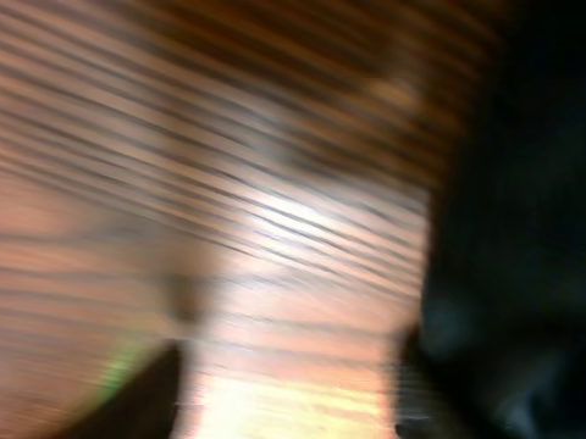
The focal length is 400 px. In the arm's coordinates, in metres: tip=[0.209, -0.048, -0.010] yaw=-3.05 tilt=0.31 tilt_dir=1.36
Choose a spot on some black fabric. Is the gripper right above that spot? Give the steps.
Black fabric: at (551, 343)
Spot straight below the gripper: (291, 346)
Offset right in the image ≈ 0.054 m
Offset up in the image ≈ 0.016 m
Image right, in the arm's axes = (cos(yaw), sin(yaw)) = (cos(-3.05), sin(-3.05)) = (-0.996, -0.091)
Image up, in the arm's axes = (-sin(yaw), cos(yaw)) = (0.091, -0.996)
Move = offset right × image right + offset up × image up = 0.054 × (-0.996, -0.091) + 0.016 × (0.091, -0.996) = (-0.052, -0.021) m
Goal = tip + move = (0.209, -0.048) + (-0.052, -0.021) = (0.157, -0.069) m
Distance to move = √((-0.052)² + (-0.021)²) = 0.056 m
Lined up (within 0.02 m)? 0.056 ≥ 0.02, so no
